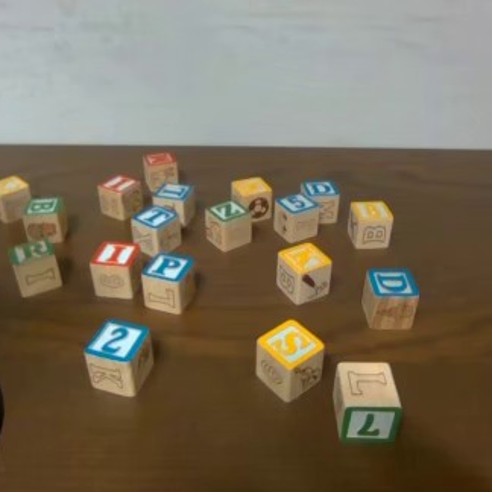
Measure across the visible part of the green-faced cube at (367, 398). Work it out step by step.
Physical span: about 4.1 cm
Endpoints: (367, 362), (367, 441)
Span in the image = 441 - 362 = 79 px
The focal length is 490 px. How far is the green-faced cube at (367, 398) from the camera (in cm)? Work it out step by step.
Distance from the camera = focal length * physical span / span in the image = 490 * 4.1 / 79 = 25.4 cm
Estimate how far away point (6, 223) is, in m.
0.46
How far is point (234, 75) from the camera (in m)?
0.57
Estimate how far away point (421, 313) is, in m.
0.35
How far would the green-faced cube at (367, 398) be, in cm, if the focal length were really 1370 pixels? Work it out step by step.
Distance from the camera = focal length * physical span / span in the image = 1370 * 4.1 / 79 = 71.1 cm
